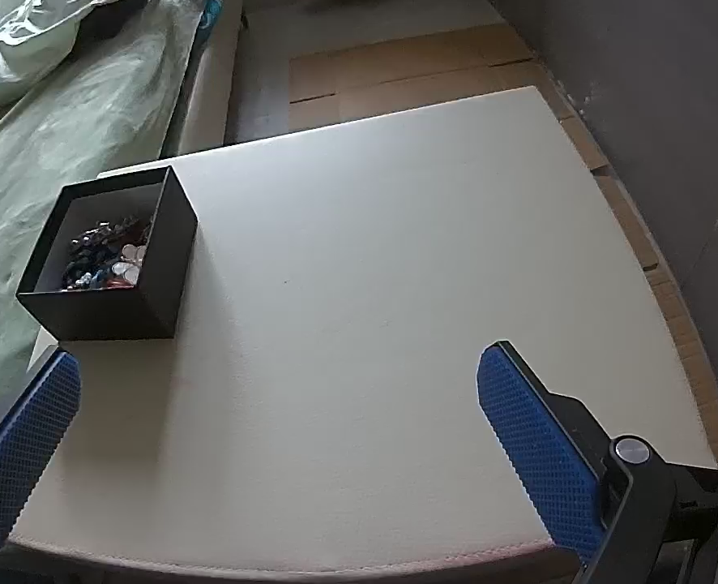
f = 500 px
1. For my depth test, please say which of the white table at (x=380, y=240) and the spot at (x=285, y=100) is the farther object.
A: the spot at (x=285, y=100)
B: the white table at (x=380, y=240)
A
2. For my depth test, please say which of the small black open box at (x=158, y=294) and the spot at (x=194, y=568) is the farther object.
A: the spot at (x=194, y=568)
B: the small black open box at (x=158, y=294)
B
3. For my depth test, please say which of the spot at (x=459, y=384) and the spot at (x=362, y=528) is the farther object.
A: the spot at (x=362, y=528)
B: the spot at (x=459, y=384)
B
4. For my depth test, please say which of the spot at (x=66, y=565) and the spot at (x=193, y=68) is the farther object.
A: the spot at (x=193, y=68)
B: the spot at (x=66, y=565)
A
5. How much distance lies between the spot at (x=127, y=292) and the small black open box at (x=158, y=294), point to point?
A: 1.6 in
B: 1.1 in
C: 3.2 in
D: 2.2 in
B
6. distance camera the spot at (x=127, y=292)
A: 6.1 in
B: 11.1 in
B
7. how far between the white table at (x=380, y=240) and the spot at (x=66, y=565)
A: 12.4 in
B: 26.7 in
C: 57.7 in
A
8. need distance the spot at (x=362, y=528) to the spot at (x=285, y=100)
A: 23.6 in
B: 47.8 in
B
